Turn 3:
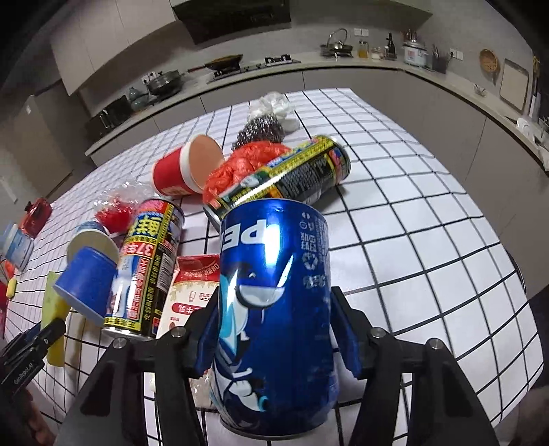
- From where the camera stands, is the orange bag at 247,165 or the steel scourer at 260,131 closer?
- The orange bag
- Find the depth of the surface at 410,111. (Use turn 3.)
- Roughly 49.4 in
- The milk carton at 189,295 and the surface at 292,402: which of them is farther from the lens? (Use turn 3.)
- The milk carton at 189,295
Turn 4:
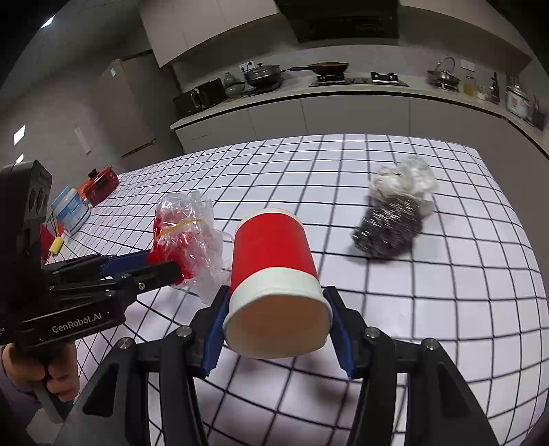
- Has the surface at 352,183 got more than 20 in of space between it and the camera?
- No
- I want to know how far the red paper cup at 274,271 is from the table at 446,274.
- Roughly 6.8 in
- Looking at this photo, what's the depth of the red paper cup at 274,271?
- Roughly 3.6 in
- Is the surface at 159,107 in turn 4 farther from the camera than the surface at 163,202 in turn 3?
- Yes
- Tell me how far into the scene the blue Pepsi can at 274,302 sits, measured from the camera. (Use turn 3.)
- Roughly 3.2 in
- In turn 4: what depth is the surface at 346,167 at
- Roughly 11.9 in
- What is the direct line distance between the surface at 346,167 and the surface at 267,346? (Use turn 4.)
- Roughly 11.3 in
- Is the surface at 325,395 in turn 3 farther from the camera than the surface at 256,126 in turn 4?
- No
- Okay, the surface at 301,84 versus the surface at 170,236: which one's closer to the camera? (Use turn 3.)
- The surface at 170,236
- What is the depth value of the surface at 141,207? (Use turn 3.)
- Roughly 6.6 in
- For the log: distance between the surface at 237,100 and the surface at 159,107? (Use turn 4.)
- Roughly 37.7 in
